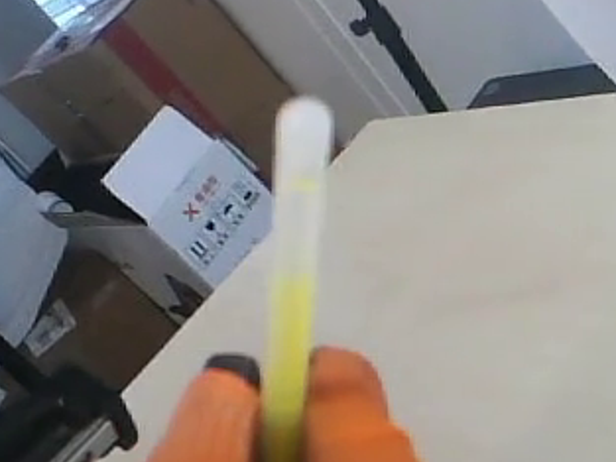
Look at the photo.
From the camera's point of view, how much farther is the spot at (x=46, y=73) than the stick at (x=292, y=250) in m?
about 1.85 metres
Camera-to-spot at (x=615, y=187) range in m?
about 0.67 metres
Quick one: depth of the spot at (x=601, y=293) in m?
about 0.59 metres
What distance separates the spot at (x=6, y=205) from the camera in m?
about 1.82 metres
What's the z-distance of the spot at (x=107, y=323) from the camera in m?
about 1.86 metres
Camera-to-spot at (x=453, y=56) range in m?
about 1.49 metres
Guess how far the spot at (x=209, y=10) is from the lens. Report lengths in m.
about 1.85 metres
